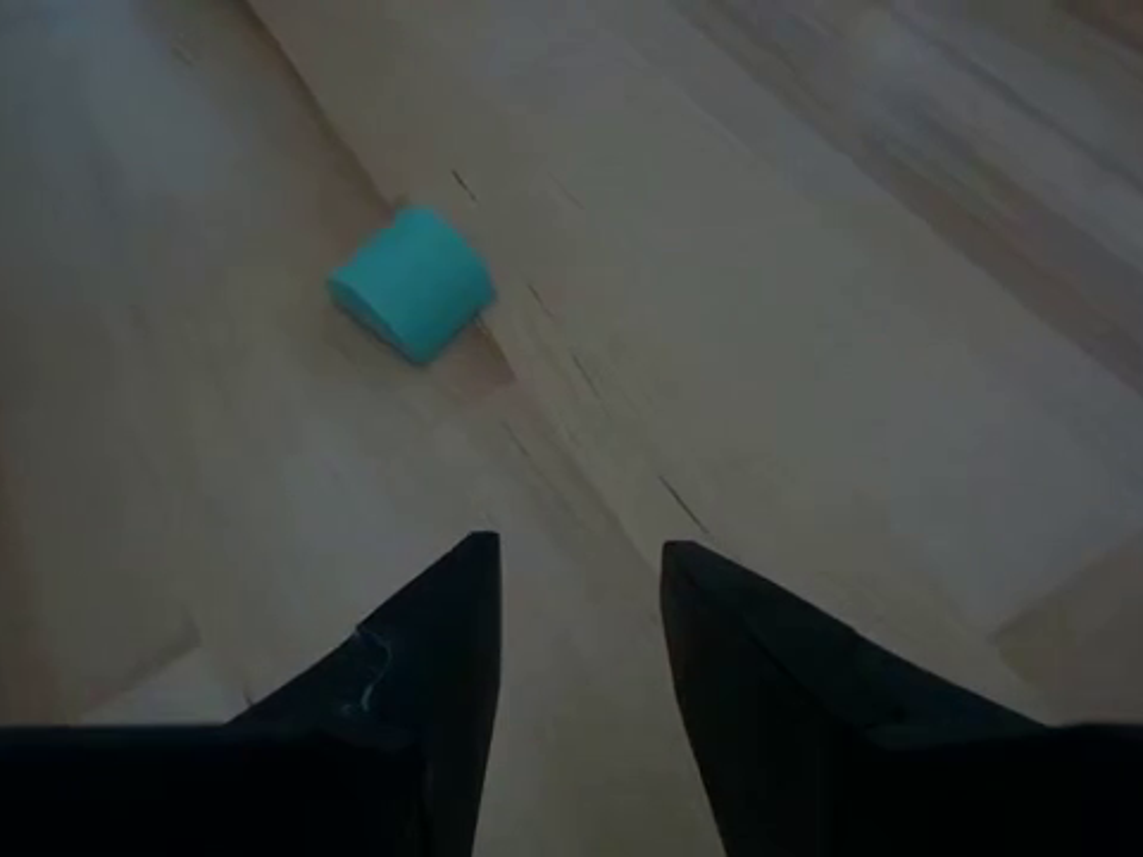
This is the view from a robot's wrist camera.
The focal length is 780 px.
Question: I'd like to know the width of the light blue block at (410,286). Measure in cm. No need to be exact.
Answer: 3

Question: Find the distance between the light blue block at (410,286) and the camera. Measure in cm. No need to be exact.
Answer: 19

